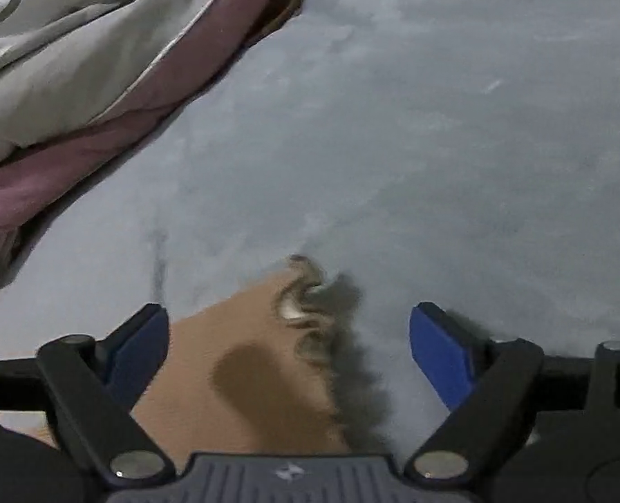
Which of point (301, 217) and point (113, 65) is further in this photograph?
point (113, 65)

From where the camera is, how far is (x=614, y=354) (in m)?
0.08

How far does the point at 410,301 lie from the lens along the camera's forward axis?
151 mm

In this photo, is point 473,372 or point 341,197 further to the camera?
point 341,197

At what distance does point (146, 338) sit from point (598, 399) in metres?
0.10

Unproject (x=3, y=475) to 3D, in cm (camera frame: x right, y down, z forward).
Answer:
(-3.7, 2.9, 5.1)

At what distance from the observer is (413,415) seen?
0.12 meters

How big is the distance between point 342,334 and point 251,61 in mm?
285

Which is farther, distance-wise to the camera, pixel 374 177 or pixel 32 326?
pixel 32 326

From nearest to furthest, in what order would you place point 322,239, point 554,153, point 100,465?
1. point 100,465
2. point 554,153
3. point 322,239

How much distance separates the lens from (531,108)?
0.17 metres

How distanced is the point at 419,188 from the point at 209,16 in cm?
29.0

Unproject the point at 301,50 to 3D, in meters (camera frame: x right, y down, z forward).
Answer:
(-0.006, -0.134, 0.328)

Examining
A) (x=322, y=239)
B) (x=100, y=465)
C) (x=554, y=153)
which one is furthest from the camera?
(x=322, y=239)

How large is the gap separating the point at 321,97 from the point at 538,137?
0.14m

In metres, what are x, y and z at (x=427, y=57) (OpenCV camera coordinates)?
(0.058, -0.093, 0.234)

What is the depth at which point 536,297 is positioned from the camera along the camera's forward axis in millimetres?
128

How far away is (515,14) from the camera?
21.5cm

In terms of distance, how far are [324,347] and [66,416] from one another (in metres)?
0.09

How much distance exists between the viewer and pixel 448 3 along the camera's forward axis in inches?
10.10

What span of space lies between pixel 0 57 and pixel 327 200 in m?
0.32

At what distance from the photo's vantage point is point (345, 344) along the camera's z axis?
14.8 cm

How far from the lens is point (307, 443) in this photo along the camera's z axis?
127mm
